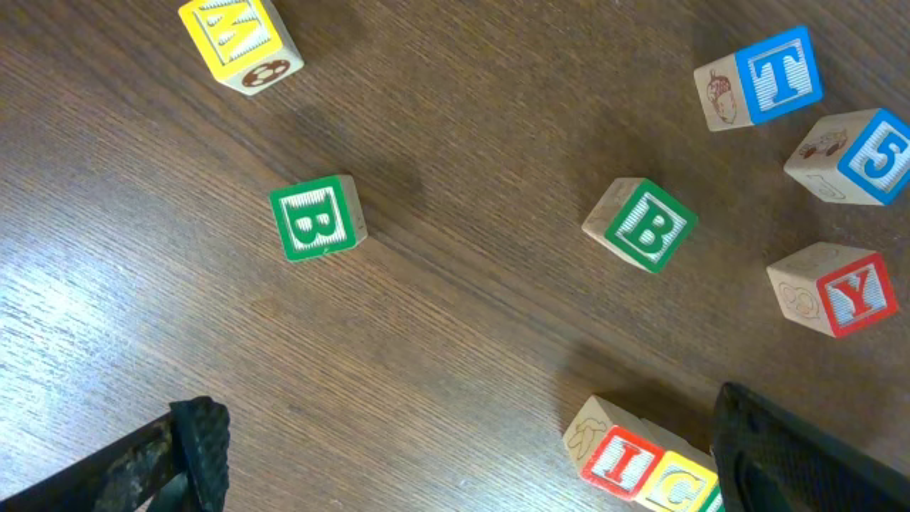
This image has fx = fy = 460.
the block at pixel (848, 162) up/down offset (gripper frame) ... up: 0.9 in
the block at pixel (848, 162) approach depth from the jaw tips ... 4.7 in
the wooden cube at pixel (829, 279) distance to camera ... 7.9 in
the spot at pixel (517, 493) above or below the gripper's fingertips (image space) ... below
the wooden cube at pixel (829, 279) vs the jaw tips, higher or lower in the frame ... higher
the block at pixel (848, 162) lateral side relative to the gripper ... right
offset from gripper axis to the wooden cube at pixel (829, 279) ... right: 6.5 in; down: 1.0 in
